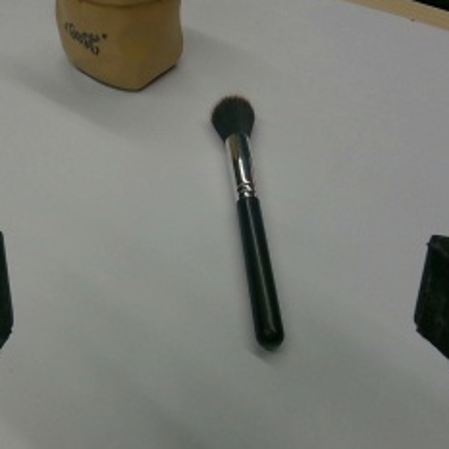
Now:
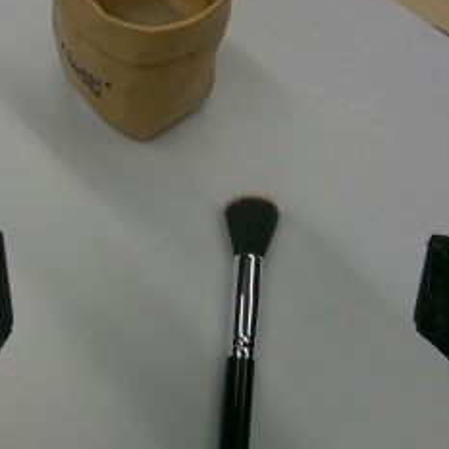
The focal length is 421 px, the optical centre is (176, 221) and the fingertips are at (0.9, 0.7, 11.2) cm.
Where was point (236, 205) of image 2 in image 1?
[218, 108]
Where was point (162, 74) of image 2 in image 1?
[143, 15]
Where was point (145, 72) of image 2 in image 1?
[130, 12]
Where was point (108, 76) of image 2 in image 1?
[104, 26]
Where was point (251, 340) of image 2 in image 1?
[252, 187]
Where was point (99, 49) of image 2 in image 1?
[94, 2]
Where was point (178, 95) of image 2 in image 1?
[158, 41]
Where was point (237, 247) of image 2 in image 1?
[226, 134]
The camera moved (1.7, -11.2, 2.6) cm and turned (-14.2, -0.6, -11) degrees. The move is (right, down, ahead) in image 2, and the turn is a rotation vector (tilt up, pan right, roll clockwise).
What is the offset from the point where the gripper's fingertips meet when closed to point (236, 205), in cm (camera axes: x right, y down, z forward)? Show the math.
In image 1: (218, 108)
Lens distortion: small
Corrected for the turn = (218, 108) rotated by (14.2, 0.6, 11) degrees = (261, -2)
Parallax in y = -2 - 205 = -207 px
Pixels from centre = -2 - 221 = -223 px
Depth = (focal length × move down - pixels from centre × move ahead) / parallax = (421 × (-11.2) - (-223) × 2.6) / (-207) = (-4715.2 - (-579.8)) / (-207) = -4135.4 / (-207) = 20.0 cm
Right of the camera = (x - centre x) × depth / focal length = (236 - 176) × 20.0 / 421 = 2.9 cm
Down from the camera = (y - centre y) × depth / focal length = (205 - 221) × 20.0 / 421 = -0.8 cm
Offset = (right, down, depth) - fingertips = (2.9, -0.8, 20.0) - (0.9, 0.7, 11.2) = (2.0, -1.5, 8.8) cm
Between the fingers? no
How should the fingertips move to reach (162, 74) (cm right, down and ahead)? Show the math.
In image 1: (143, 15)
Lens distortion: small
Corrected for the turn = (143, 15) rotated by (14.2, 0.6, 11) degrees = (200, -138)
Parallax in y = -138 - 74 = -212 px
Pixels from centre = -138 - 221 = -359 px
Depth = (focal length × move down - pixels from centre × move ahead) / parallax = (421 × (-11.2) - (-359) × 2.6) / (-212) = (-4715.2 - (-933.4)) / (-212) = -3781.8 / (-212) = 17.8 cm
Right of the camera = (x - centre x) × depth / focal length = (162 - 176) × 17.8 / 421 = -0.6 cm
Down from the camera = (y - centre y) × depth / focal length = (74 - 221) × 17.8 / 421 = -6.2 cm
Offset = (right, down, depth) - fingertips = (-0.6, -6.2, 17.8) - (0.9, 0.7, 11.2) = (-1.5, -6.9, 6.6) cm
Between the fingers? no
